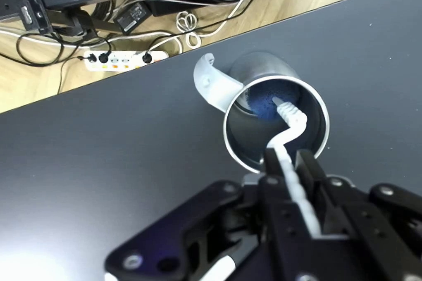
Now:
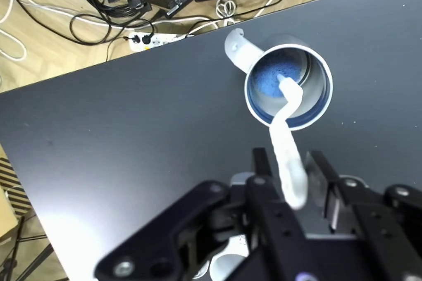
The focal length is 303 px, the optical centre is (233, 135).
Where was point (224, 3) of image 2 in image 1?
[184, 17]
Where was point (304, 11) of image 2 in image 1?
[267, 34]
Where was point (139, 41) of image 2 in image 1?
[95, 59]
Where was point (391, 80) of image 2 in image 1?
[363, 102]
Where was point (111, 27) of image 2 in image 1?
[64, 46]
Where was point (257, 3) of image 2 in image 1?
[219, 16]
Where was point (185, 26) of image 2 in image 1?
[145, 42]
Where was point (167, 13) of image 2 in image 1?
[123, 29]
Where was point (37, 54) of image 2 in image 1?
out of view
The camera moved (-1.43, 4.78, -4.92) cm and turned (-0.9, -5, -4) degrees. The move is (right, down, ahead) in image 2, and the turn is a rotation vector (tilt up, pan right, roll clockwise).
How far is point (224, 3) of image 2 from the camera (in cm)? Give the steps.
Same point in image 1: (184, 17)
Lens distortion: small
Without the rotation = (184, 17) rotated by (0.9, 5, 4) degrees = (219, 10)
Shift in y = 10 - 3 = 7 px, too small to triangulate
Depth ≈ 119.0 cm
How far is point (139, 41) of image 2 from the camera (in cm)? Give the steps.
Same point in image 1: (95, 59)
Lens distortion: small
Without the rotation = (95, 59) rotated by (0.9, 5, 4) degrees = (131, 48)
Shift in x = 131 - 139 = -8 px, too small to triangulate
Depth ≈ 125.2 cm
